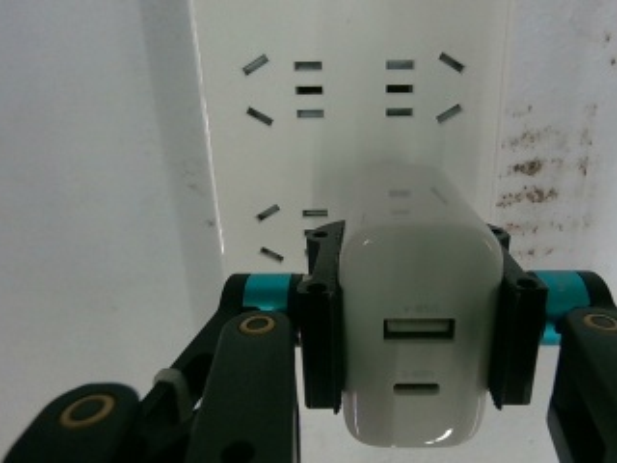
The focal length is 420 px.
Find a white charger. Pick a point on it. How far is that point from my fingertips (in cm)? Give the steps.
Where the fingertips would meet: at (393, 255), depth ≈ 11.2 cm
White charger: at (421, 253), depth ≈ 7.6 cm
Ahead = object depth − fingertip depth = 7.6 − 11.2 = -3.6 cm
Right of the fingertips ≈ 0.2 cm
Down from the fingertips ≈ -0.2 cm
Distance = √(ahead² + right² + down²) = √((-3.6)² + 0.2² + (-0.2)²) = 3.6 cm
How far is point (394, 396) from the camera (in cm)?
8.6
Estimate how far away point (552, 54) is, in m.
0.142
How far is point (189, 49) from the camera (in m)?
0.138
